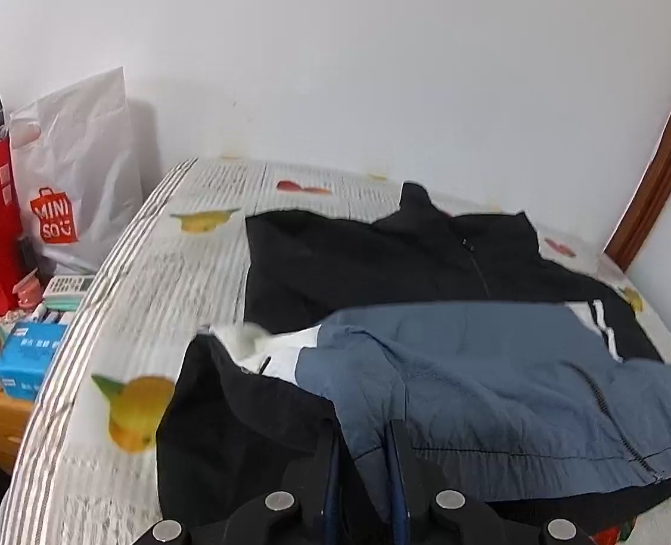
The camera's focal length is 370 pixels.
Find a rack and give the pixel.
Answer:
Rack not found.
